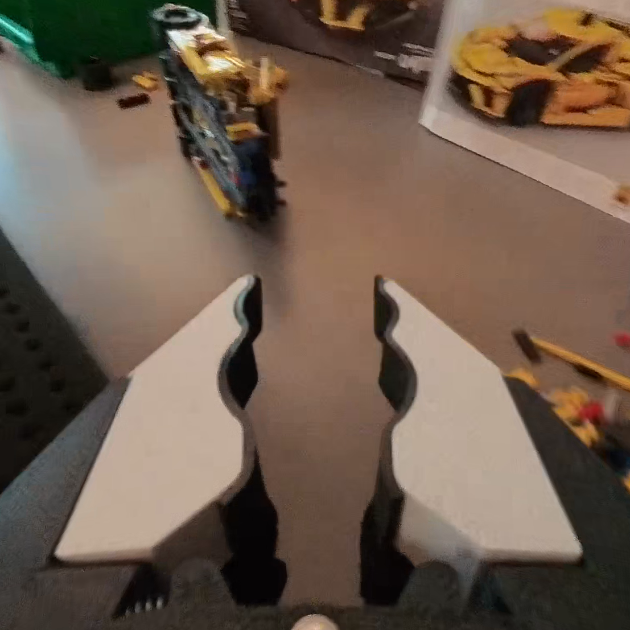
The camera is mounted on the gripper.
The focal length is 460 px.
What distance is the bench located at (369, 197) from the camera at? Answer: It's 44.2 cm away.
How long would a straight line from the bench located at (369, 197) to the spot at pixel (157, 273) be? Answer: Somewhere around 20.7 cm.
Of the spot at pixel (119, 284) and the spot at pixel (564, 156), which one is farther from the camera? Answer: I think the spot at pixel (564, 156).
At what distance from the camera does the spot at pixel (562, 280) appear? Answer: Approximately 35.9 cm.
What is the depth value of the spot at pixel (167, 279)? Answer: Approximately 37.2 cm.
depth from camera for the spot at pixel (382, 138) Answer: Its depth is about 52.1 cm.
Distance of the spot at pixel (382, 138) relative to the spot at pixel (562, 280)? Answer: Estimated: 26.4 cm.
How far does the spot at pixel (157, 273) lie from the point of view of this shot? Answer: It's roughly 37.7 cm from the lens.
